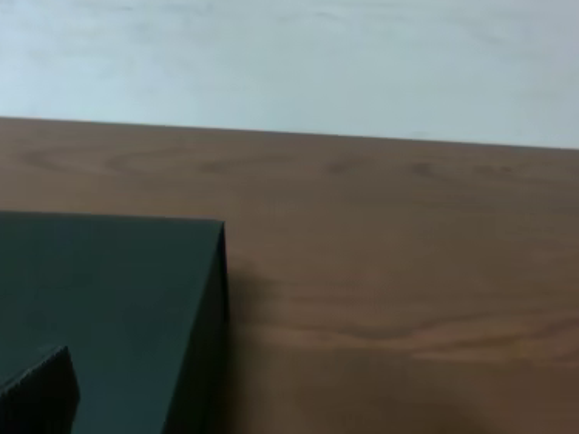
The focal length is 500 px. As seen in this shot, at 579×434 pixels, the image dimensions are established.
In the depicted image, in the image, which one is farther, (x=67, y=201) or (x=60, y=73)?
(x=60, y=73)

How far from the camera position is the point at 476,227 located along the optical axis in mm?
445

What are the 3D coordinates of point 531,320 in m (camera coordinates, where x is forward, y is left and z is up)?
(0.346, -0.170, -0.072)

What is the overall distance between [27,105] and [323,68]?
36.8 centimetres

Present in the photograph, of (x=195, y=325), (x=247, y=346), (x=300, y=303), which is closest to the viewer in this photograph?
(x=195, y=325)

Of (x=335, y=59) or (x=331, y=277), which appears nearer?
(x=331, y=277)

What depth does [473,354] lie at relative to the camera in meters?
0.32

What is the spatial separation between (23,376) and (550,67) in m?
0.60

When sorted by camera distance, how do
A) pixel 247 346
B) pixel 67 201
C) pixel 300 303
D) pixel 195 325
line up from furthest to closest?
pixel 67 201, pixel 300 303, pixel 247 346, pixel 195 325

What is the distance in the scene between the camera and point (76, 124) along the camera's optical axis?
620mm

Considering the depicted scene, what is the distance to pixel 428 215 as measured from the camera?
0.46 m

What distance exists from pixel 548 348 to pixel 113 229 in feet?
0.93

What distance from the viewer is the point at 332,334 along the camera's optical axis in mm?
333

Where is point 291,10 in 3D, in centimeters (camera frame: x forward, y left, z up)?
(53.4, -0.2, 22.3)

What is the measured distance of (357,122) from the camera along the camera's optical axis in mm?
596

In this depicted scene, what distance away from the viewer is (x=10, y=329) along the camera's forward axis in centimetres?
21.9

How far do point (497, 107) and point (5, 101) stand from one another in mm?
594

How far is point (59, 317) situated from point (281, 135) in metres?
0.41

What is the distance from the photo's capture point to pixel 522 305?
1.180ft

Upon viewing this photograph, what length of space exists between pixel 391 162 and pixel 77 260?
37.2 centimetres

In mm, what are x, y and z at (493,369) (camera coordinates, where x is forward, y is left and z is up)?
(308, -127, -95)

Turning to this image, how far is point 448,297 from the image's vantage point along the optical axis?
0.36 m

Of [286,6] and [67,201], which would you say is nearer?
[67,201]
